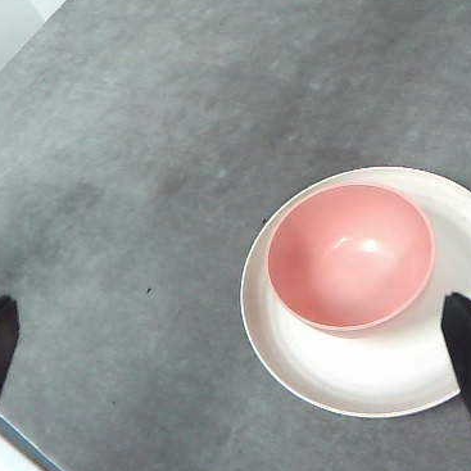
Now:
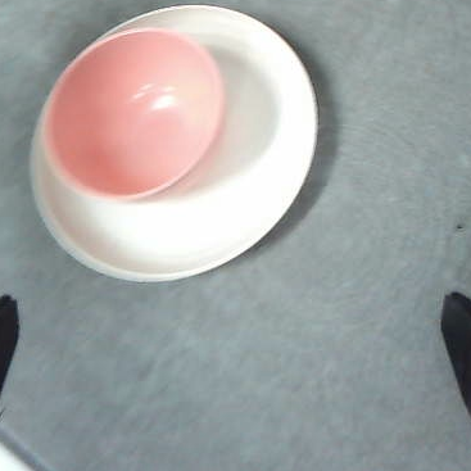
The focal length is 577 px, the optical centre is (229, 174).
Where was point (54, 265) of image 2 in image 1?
[147, 352]
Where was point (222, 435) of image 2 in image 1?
out of view
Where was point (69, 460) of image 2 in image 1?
out of view
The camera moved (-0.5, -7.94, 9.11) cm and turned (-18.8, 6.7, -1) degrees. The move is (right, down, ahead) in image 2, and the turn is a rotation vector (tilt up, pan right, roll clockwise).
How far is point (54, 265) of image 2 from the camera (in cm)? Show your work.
In image 1: (147, 352)
Lens distortion: small
With the camera's turn undone = (147, 352) rotated by (18.8, -6.7, 1) degrees = (80, 157)
Shift in y = 157 - 265 = -108 px
Pixels from centre = 157 - 174 = -17 px
Depth = (focal length × move down - pixels from centre × move ahead) / shift = (577 × (-7.94) - (-17) × 9.11) / (-108) = (-4581.38 - (-154.87)) / (-108) = -4426.51 / (-108) = 41.0 cm
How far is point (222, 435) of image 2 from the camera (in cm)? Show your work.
In image 1: out of view, so can't triangulate
Depth ≈ 33.9 cm
